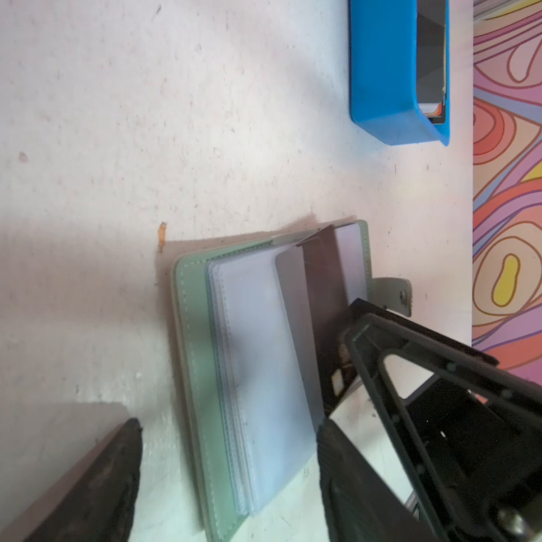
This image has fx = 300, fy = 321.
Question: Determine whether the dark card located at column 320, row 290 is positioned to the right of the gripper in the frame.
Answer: Yes.

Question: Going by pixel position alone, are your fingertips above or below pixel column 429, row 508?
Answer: Above.

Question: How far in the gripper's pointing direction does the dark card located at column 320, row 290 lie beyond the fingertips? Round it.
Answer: Around 7 centimetres.

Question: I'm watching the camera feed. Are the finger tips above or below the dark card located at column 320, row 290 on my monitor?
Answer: Below.

